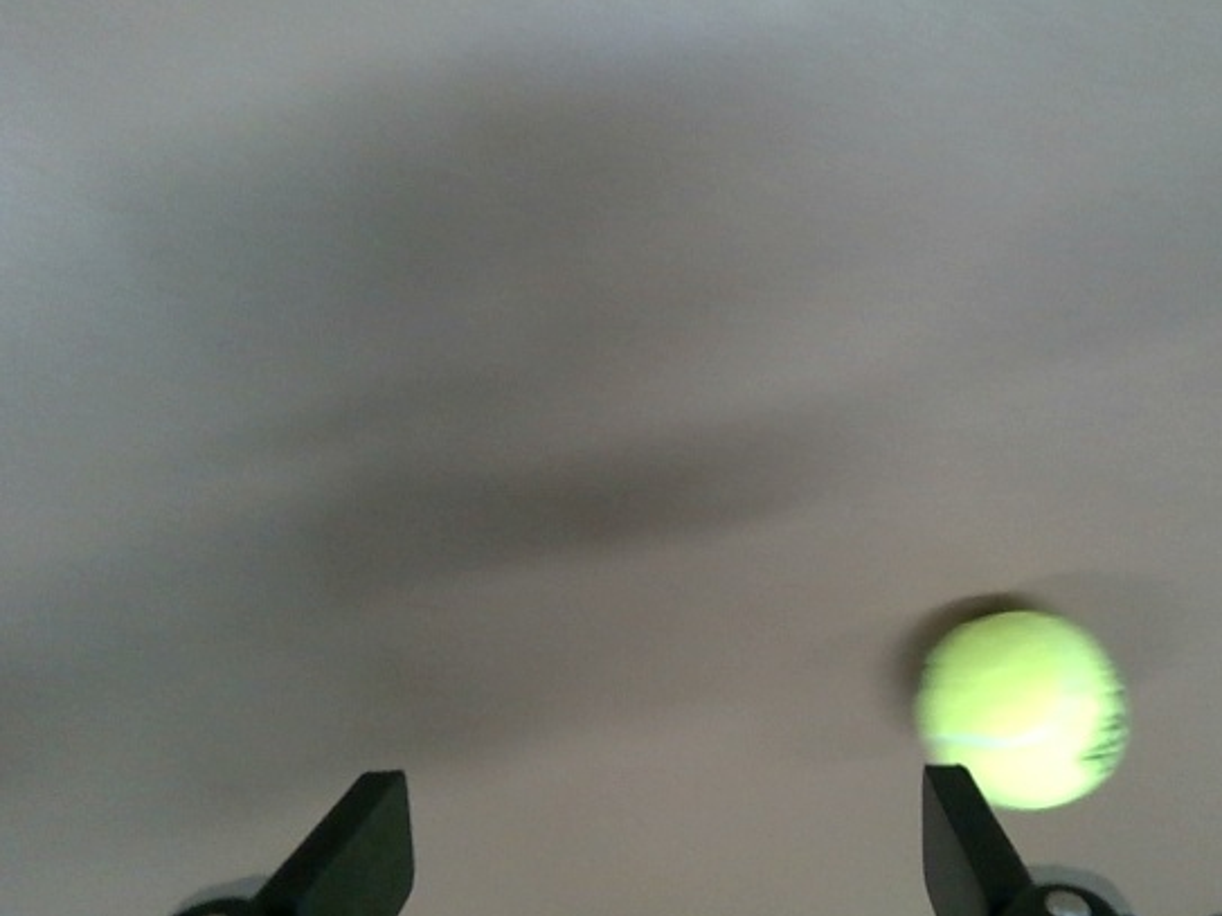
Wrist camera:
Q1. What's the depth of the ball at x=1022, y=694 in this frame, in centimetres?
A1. About 29.2 centimetres

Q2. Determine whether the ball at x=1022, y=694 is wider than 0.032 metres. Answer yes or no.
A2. Yes

